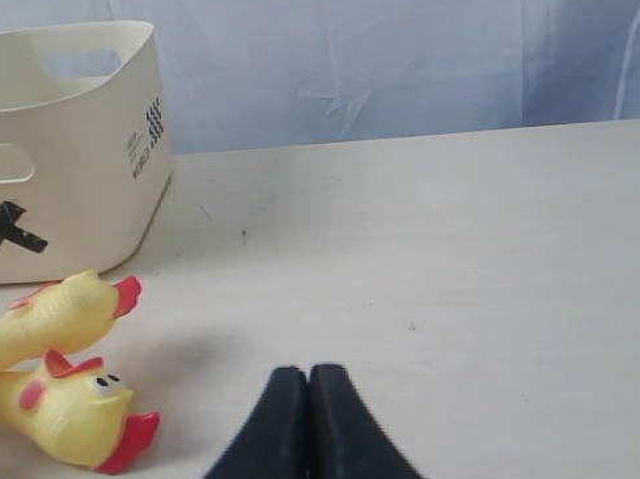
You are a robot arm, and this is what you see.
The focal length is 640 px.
### how far is the chicken at pixel (x=67, y=316) off the gripper centerline, left or right in meters? Answer in a sentence.
The arm's lateral step to align the jaws with the chicken at pixel (x=67, y=316) is 0.13 m left.

### How much distance separates the camera from the chicken at pixel (x=67, y=316) in meters? Answer in a sentence.
The camera depth at the chicken at pixel (x=67, y=316) is 0.36 m.

